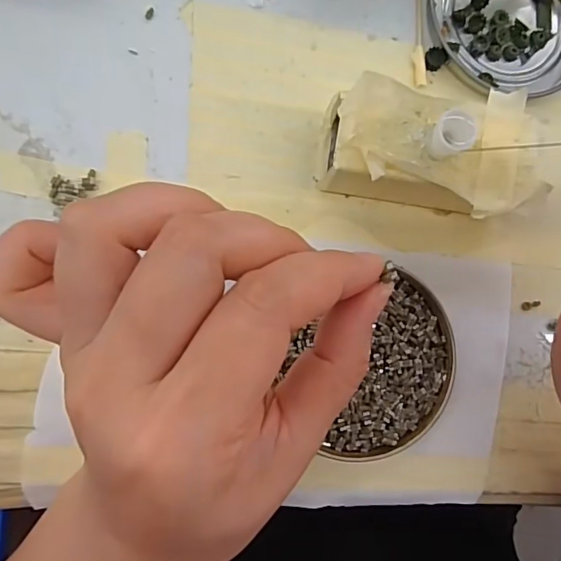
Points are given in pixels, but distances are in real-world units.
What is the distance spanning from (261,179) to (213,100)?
1.45 inches

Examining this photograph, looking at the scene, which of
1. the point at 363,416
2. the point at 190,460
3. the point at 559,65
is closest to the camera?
the point at 190,460

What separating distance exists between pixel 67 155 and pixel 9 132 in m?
0.022

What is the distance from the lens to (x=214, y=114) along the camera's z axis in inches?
8.45

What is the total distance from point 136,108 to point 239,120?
41 millimetres

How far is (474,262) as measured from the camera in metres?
0.217

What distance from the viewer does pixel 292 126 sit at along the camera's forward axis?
0.712 feet

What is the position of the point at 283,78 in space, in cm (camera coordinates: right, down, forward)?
(0.2, -8.4, 21.8)

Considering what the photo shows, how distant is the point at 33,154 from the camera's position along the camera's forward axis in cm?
21.0

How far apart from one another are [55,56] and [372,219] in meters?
0.141

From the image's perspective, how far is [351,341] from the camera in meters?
0.142

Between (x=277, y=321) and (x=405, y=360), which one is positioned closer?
(x=277, y=321)

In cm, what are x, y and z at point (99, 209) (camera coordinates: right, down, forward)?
(-4.0, -1.6, 12.2)

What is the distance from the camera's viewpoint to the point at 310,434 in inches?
5.84

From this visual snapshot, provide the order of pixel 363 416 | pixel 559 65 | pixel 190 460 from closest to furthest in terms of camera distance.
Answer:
pixel 190 460, pixel 363 416, pixel 559 65

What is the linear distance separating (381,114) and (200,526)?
5.75 inches

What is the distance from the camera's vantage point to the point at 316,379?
0.144 metres

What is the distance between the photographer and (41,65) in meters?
0.213

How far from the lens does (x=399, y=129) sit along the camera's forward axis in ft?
0.613

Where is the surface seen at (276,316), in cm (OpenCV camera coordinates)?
(0.0, 0.8, 11.8)

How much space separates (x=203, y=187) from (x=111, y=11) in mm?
78

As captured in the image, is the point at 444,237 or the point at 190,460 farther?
the point at 444,237

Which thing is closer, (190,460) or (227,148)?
(190,460)
